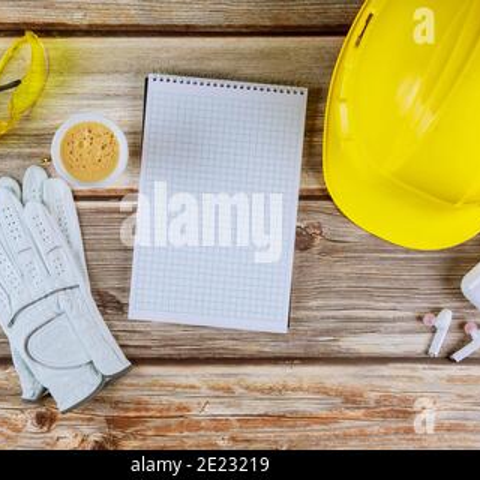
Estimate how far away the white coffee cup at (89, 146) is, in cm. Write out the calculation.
Endpoints: (50, 150), (128, 150)
True size ≈ 9.5 cm
Size in the image = 128 − 50 = 78 px
Focal length ≈ 730 px
Depth = focal length × true size / size in the image = 730 × 9.5 / 78 = 88.9 cm
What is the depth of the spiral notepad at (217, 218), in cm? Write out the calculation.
Endpoints: (225, 79), (204, 326)
True size ≈ 30.3 cm
Size in the image = √((225 − 204)² + (326 − 79)²) = 248 px
Depth = focal length × true size / size in the image = 730 × 30.3 / 248 = 89.2 cm
